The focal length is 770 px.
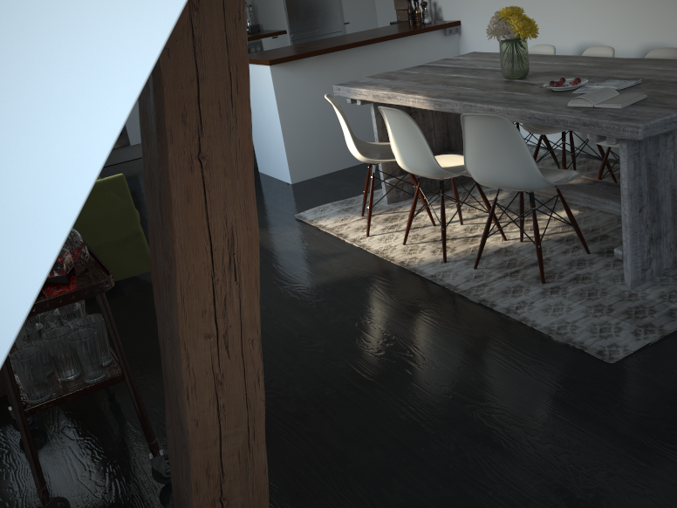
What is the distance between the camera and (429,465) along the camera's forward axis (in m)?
2.39

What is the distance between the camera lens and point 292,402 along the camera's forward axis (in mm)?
2871

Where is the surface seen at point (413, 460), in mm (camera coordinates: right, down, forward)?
(237, 647, 2427)

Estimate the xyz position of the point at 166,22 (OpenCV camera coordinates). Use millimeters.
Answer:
(-148, -199, 669)

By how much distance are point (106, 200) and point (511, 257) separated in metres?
2.12

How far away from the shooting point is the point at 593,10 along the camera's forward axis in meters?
4.86

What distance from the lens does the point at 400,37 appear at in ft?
19.2

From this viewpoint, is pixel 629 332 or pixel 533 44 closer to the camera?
pixel 629 332

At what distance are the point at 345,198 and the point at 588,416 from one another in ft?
9.72

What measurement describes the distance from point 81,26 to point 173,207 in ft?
2.14

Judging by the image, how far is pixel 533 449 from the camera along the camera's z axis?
237 centimetres

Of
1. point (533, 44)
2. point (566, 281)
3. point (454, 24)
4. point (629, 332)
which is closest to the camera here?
point (629, 332)

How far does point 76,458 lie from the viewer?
276 centimetres

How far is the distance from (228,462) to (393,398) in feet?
4.59

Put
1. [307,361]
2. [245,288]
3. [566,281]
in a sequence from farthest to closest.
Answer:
[566,281], [307,361], [245,288]

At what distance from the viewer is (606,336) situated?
2.92 metres

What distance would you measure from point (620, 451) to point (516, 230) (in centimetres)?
197

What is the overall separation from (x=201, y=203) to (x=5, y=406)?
233 cm

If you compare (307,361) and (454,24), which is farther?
(454,24)

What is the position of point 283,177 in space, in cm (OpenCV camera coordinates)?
(-41, -58, 586)

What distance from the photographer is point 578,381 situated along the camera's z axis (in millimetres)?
2681

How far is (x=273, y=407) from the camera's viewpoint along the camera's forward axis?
2.86 meters

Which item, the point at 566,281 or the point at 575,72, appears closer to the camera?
the point at 566,281
